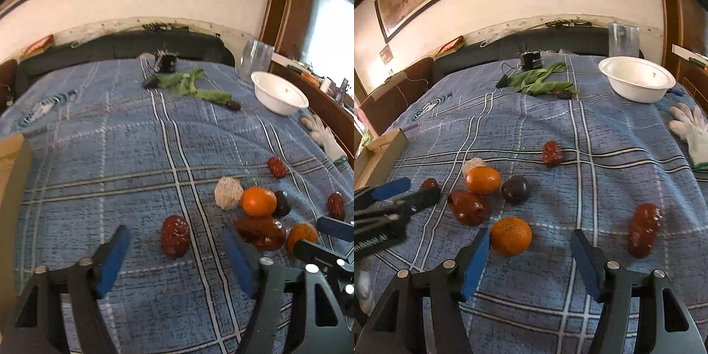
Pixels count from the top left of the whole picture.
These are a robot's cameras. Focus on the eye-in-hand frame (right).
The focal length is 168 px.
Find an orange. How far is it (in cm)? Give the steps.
Position in the image: (511, 236)
Edge pixels: (509, 216), (513, 256)
Span in the image = sqrt((513 - 509)^2 + (256 - 216)^2) = 40 px
Real span: about 2.8 cm
Depth = focal length * real span / span in the image = 168 * 2.8 / 40 = 11.8 cm
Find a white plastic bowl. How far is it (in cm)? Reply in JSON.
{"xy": [637, 79], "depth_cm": 23.4}
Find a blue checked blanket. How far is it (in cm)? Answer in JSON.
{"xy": [614, 142], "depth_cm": 16.0}
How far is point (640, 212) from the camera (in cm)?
10.7
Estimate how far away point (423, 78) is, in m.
1.177
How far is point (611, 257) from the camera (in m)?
0.109
